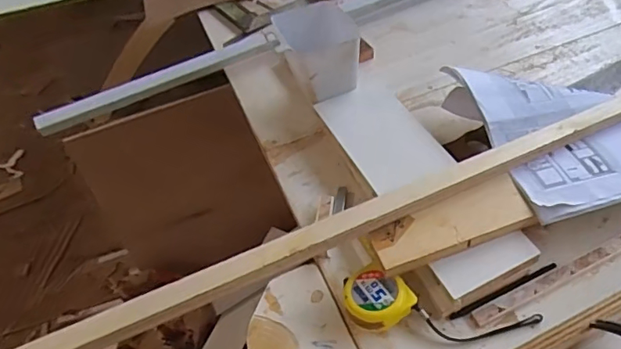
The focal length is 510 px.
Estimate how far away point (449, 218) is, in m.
0.549
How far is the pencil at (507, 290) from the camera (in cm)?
55.5
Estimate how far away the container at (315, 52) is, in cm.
74.8
